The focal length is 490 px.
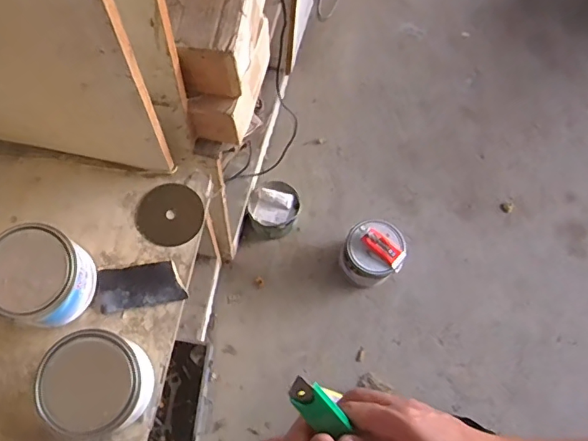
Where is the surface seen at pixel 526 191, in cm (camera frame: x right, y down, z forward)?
(69.1, -8.6, 154.8)

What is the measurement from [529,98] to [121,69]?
1491 mm

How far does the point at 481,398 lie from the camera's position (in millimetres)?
1381

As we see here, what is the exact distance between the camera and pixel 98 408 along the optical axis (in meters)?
0.585

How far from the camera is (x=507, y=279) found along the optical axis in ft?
4.832

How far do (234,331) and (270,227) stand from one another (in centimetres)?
31.5

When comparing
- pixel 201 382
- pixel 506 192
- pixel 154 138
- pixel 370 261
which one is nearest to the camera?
pixel 154 138

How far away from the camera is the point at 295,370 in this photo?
1.388 meters

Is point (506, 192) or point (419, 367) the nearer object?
point (419, 367)

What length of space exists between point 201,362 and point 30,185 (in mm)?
616

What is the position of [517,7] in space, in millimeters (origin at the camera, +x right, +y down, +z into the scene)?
(733, -704, 1724)

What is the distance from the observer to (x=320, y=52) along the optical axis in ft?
5.517

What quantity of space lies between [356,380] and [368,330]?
0.467 ft

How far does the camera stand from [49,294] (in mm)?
626

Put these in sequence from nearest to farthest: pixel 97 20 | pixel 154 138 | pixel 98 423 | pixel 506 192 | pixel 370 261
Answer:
pixel 97 20 < pixel 98 423 < pixel 154 138 < pixel 370 261 < pixel 506 192

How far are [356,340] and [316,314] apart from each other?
13.5 centimetres

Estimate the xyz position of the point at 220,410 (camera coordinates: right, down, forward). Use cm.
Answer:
(-20.3, 52.1, 132.4)

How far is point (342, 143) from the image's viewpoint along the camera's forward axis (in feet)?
5.242

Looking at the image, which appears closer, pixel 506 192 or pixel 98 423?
pixel 98 423

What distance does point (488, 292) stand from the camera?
57.60 inches

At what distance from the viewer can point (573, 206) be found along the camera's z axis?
1528 mm

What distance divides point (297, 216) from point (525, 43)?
98.4 cm

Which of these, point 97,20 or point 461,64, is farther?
point 461,64
